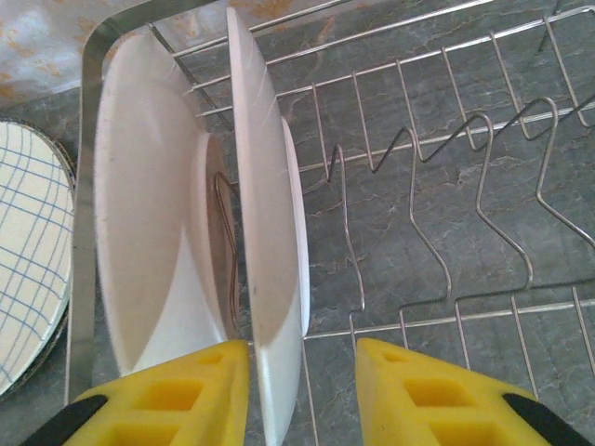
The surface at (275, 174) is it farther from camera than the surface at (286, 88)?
nope
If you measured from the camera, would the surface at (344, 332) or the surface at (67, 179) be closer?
the surface at (344, 332)
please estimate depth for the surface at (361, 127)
approximately 269 millimeters
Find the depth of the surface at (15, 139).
approximately 321 millimeters
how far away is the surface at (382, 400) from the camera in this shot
approximately 66 millimeters
